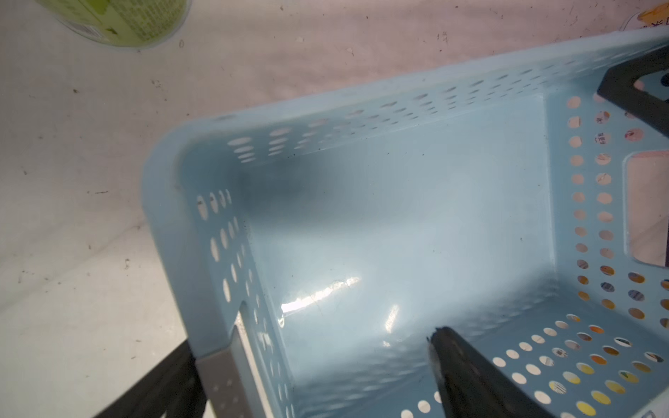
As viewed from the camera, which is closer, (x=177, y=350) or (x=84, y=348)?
(x=177, y=350)

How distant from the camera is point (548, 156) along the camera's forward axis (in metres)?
0.223

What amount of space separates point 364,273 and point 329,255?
3.2cm

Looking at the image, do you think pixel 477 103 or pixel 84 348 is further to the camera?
pixel 477 103

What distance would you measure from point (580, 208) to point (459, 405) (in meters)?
0.227

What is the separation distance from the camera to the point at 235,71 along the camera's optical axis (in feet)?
0.456

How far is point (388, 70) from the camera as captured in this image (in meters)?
0.168

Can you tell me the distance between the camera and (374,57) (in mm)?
164

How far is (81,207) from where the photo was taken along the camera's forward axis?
12.4 centimetres

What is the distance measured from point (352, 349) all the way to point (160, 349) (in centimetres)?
12.8

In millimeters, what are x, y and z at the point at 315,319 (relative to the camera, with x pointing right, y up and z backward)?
(-14, -74, -171)

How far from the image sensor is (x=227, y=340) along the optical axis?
69mm

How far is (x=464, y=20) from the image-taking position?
0.183 meters

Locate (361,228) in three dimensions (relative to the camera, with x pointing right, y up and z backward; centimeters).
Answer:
(1.9, -1.3, -17.4)

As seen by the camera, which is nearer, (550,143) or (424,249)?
(424,249)

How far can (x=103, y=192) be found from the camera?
12.7 centimetres

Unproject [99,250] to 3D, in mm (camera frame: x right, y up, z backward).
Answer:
(-131, -22, -129)

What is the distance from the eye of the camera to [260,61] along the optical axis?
142mm

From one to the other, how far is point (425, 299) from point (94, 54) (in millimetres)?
259

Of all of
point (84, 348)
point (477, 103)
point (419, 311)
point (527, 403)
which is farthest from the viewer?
point (419, 311)

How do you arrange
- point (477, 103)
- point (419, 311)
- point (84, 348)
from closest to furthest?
point (84, 348) < point (477, 103) < point (419, 311)

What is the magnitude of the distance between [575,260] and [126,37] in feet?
1.186

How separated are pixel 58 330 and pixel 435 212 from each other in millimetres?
249
